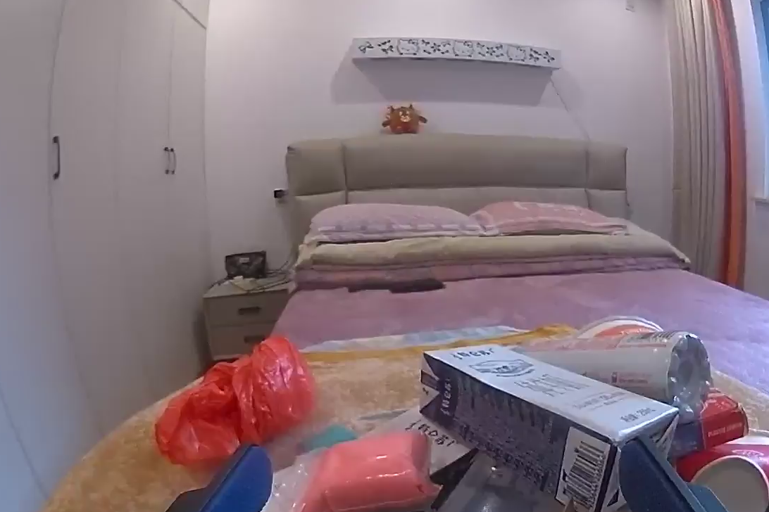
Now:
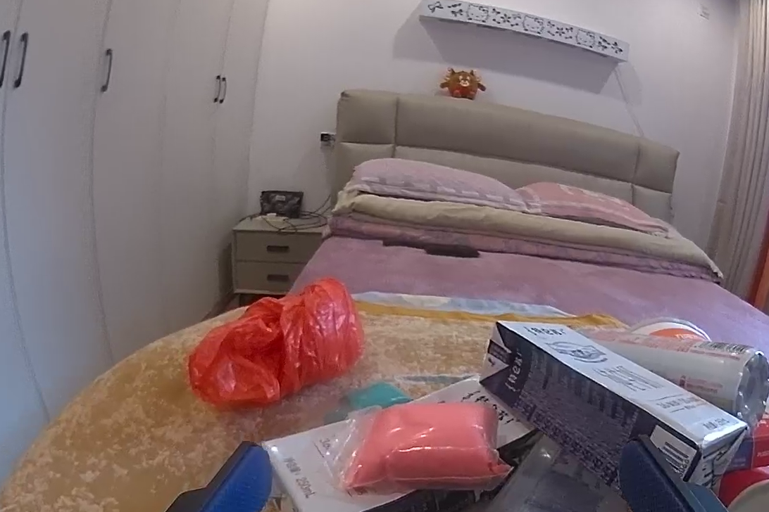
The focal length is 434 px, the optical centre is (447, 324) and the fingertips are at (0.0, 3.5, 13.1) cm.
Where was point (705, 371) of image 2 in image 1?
[634, 364]
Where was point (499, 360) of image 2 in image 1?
[431, 388]
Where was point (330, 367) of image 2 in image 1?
[285, 419]
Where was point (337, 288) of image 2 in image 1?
[283, 343]
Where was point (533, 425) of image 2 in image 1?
[470, 444]
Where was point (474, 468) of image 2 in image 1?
[405, 491]
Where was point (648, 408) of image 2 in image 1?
[562, 412]
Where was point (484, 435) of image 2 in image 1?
[411, 460]
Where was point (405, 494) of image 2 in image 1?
out of view
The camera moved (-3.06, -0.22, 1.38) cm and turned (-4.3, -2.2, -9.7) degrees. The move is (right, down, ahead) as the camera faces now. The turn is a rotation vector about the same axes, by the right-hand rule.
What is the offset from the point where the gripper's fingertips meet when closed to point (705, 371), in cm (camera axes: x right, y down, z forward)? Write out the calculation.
In image 1: (634, 364)
Lens distortion: too large to triangulate
Depth ≈ 19.5 cm
Right of the camera ≈ 13.3 cm
Down from the camera ≈ 2.5 cm
From the fingertips = (right, down, depth) − fingertips = (13.3, 2.5, 19.5) − (0.0, 3.5, 13.1) = (13.3, -1.0, 6.4) cm
Would the fingertips close on that exact spot? no
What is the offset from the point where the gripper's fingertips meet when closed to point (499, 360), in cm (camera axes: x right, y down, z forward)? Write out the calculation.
In image 1: (431, 388)
Lens distortion: small
Without the rotation = (431, 388) rotated by (4.3, 2.2, 9.7) degrees = (440, 353)
Shift in x = 440 − 499 = -59 px
Pixels from centre = 440 − 447 = -7 px
Depth = (focal length × move right − pixels from centre × move ahead) ÷ shift = (434 × (-3.06) − (-7) × 1.38) ÷ (-59) = (-1328.04 − (-9.66)) ÷ (-59) = -1318.38 ÷ (-59) = 22.3 cm
Right of the camera = (x − centre x) × depth ÷ focal length = (499 − 447) × 22.3 ÷ 434 = 2.7 cm
Down from the camera = (y − centre y) × depth ÷ focal length = (360 − 324) × 22.3 ÷ 434 = 1.8 cm
From the fingertips = (right, down, depth) − fingertips = (2.7, 1.8, 22.3) − (0.0, 3.5, 13.1) = (2.7, -1.7, 9.2) cm
Would the fingertips close on that exact spot? no
